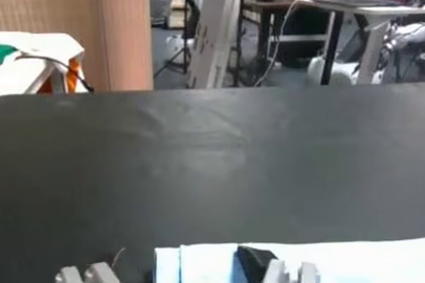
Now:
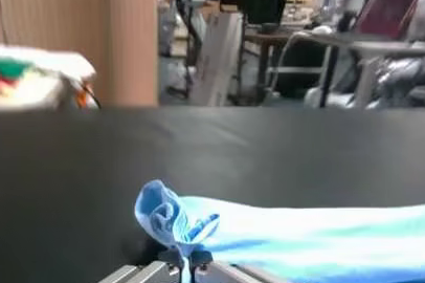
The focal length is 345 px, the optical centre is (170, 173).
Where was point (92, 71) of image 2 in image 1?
[81, 50]
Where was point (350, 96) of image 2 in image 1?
[355, 65]
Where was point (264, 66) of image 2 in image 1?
[265, 36]
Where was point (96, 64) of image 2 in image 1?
[87, 42]
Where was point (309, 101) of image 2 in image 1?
[312, 71]
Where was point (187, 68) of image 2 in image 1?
[186, 40]
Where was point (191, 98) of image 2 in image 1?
[189, 72]
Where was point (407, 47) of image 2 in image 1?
[416, 10]
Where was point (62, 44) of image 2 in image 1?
[51, 23]
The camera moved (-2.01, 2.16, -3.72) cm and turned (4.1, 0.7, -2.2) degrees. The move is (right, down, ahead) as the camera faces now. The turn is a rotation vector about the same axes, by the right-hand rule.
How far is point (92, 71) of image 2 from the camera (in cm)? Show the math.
In image 1: (81, 50)
Lens distortion: small
Without the rotation = (81, 50) rotated by (-4.1, -0.7, 2.2) degrees = (83, 74)
Disparity in x = 83 - 92 = -9 px, too small to triangulate
Depth by eye: about 111.8 cm
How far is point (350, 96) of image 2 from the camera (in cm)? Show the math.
In image 1: (355, 65)
Lens distortion: small
Without the rotation = (355, 65) rotated by (-4.1, -0.7, 2.2) degrees = (350, 99)
Disparity in y = 99 - 96 = 3 px, too small to triangulate
Depth by eye: about 266.3 cm
